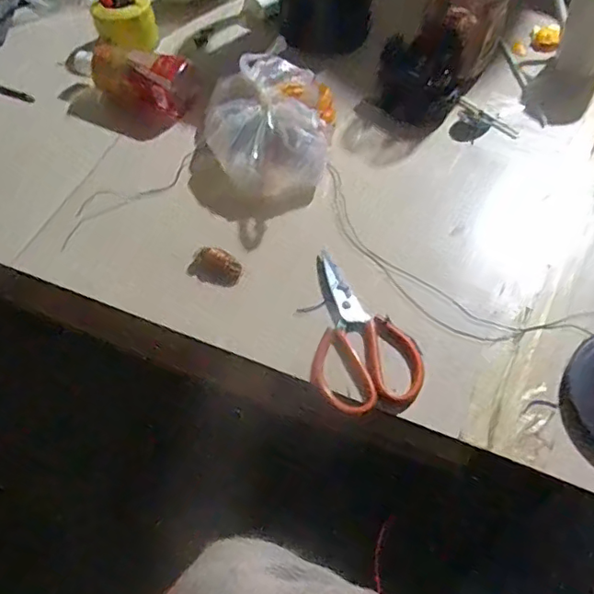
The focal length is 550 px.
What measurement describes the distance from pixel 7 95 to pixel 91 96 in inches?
4.92

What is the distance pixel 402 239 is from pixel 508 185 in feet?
0.505

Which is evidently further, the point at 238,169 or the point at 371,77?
the point at 371,77

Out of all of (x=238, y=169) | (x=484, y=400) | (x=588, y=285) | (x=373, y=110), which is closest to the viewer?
(x=484, y=400)

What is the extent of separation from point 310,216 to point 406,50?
27.4 cm

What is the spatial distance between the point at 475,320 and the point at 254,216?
286mm

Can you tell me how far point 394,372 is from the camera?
1.799 ft

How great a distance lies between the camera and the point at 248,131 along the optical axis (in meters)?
0.665

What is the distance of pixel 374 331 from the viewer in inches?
22.53

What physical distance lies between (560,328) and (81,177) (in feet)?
1.961

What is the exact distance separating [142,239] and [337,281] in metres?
0.243

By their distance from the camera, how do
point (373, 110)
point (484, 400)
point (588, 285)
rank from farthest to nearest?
point (373, 110), point (588, 285), point (484, 400)

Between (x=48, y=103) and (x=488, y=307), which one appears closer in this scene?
(x=488, y=307)

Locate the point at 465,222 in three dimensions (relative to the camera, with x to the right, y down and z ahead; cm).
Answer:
(19.9, -8.9, 64.5)

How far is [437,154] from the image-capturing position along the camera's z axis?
27.71 inches

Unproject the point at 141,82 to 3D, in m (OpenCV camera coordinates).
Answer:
(-0.210, -0.289, 0.735)

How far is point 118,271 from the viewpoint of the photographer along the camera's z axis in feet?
2.130

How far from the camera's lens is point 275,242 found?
0.652 meters

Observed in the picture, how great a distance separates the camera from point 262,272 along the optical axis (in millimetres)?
632

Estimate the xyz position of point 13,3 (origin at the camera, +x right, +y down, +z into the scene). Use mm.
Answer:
(-472, -489, 909)

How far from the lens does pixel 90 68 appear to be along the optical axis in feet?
2.567

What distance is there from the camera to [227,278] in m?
0.627

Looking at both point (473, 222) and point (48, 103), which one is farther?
point (48, 103)
